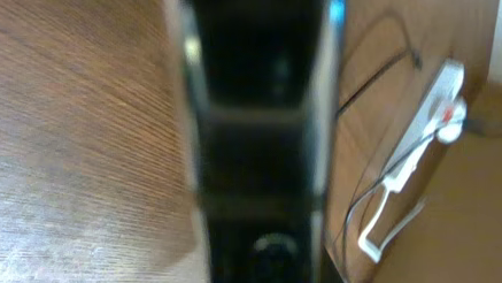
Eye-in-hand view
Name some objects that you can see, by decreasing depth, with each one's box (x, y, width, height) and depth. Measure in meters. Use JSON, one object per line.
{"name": "white power strip", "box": [358, 60, 108, 202], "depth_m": 0.527}
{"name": "white plug", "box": [437, 98, 29, 46], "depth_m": 0.519}

